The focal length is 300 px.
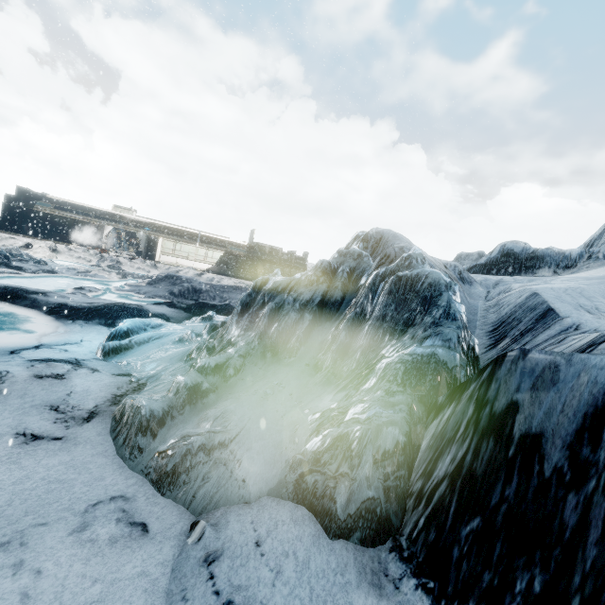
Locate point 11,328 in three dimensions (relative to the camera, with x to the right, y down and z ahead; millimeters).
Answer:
(-9294, 831, 9672)

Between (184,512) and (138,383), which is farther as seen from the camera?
(138,383)

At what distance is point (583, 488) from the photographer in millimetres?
2318

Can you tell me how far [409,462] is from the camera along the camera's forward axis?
11.4 ft

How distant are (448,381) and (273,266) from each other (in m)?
36.2

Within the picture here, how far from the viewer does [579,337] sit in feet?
12.4

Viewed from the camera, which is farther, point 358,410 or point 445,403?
point 358,410

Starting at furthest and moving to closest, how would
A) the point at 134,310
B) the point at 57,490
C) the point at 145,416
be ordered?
the point at 134,310
the point at 145,416
the point at 57,490

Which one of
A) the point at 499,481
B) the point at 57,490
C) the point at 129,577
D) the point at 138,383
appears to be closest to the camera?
the point at 499,481

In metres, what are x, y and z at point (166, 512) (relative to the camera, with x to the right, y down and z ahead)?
(-1.77, 2.74, 3.95)

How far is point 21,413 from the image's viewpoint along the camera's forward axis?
5152 mm

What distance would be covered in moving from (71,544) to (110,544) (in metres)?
0.38

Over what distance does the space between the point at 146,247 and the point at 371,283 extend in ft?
113

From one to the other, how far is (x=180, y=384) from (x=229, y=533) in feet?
8.25

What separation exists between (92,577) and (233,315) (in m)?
4.69

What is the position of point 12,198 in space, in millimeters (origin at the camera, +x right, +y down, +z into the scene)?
(-28794, -10287, 30062)

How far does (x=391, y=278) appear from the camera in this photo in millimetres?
5090

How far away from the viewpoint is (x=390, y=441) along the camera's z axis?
344cm

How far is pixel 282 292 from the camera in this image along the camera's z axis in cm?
677

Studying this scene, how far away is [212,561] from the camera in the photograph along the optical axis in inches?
126

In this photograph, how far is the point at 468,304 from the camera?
8016 mm

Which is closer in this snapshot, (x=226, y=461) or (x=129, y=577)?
(x=129, y=577)

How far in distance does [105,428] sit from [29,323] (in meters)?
7.81
